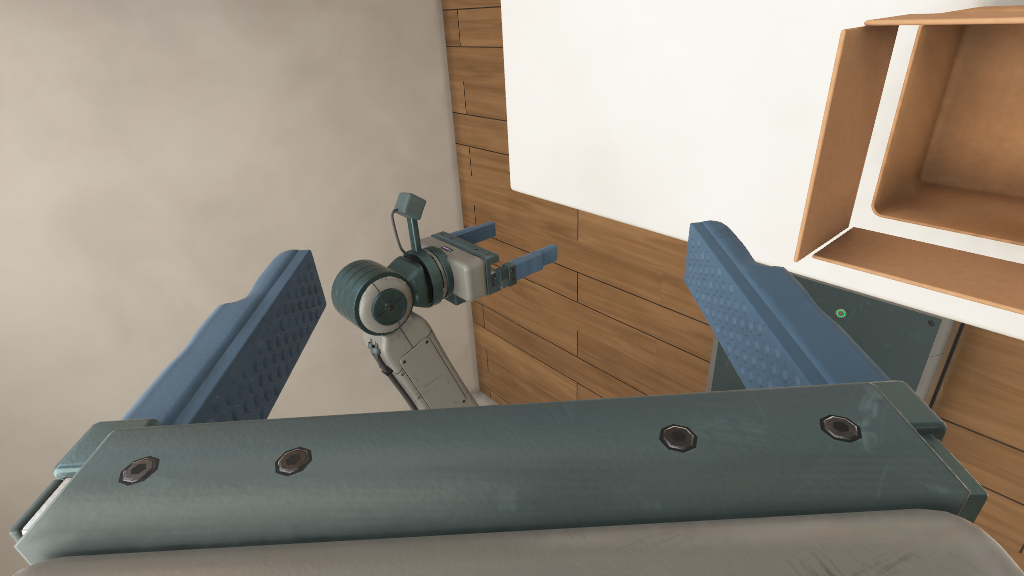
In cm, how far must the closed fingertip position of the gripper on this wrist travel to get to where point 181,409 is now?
9.1

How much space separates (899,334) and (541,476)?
1.22 m

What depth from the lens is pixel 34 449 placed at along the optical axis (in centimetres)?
170.4

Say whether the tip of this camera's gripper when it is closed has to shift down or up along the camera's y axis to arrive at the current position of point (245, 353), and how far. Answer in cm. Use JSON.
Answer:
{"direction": "down", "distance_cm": 2.1}

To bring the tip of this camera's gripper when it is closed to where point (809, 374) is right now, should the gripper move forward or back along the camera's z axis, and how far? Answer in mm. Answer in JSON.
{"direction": "back", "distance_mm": 66}

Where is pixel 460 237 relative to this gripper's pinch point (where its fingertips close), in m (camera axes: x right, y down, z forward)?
(-0.065, -0.060, 0.551)

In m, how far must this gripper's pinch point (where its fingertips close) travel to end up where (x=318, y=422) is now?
0.09

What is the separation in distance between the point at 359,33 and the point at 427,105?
380 millimetres

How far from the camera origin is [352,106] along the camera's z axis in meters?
2.02

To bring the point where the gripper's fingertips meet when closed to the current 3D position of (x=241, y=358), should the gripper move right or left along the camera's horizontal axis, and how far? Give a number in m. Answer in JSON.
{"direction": "left", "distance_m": 0.056}

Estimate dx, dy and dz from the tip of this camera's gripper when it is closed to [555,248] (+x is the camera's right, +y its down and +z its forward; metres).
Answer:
(0.056, -0.041, 0.498)

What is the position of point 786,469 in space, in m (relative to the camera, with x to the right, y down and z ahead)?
(0.033, 0.022, 0.065)

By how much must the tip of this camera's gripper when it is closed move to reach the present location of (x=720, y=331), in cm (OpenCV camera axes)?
(5.6, 1.8, -2.8)

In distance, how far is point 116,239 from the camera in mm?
1670

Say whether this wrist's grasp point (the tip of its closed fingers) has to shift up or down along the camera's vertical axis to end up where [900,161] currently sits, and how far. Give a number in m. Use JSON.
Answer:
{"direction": "up", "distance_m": 0.099}

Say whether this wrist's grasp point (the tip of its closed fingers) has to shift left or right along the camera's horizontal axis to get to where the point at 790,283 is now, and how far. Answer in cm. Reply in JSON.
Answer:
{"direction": "right", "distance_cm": 6.7}

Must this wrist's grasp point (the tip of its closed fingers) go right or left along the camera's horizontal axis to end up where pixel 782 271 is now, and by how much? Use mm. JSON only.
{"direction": "right", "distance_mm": 67}

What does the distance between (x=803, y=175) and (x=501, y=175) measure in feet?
5.53

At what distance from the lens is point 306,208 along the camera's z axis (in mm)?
2031

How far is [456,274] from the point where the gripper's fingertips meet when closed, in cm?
45.0
